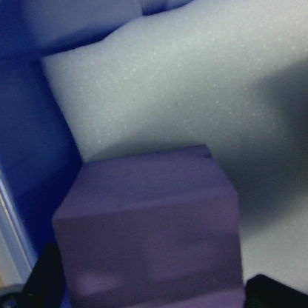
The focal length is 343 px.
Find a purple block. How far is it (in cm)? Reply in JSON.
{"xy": [147, 234], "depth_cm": 12.1}
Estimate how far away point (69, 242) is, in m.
0.121
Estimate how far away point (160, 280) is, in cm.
12.5
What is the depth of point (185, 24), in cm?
16.0
